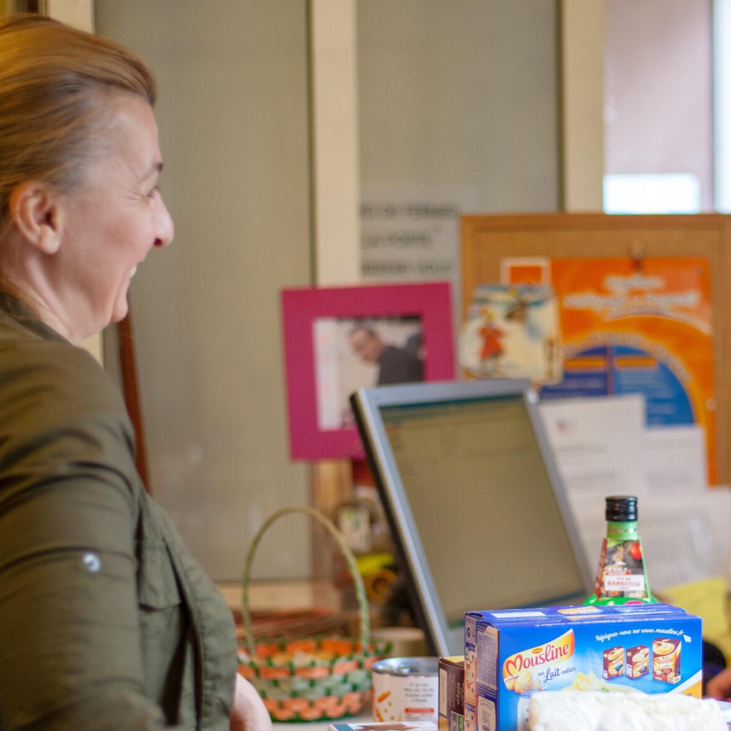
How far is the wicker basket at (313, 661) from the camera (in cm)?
202.9
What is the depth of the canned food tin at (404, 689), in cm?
171.9
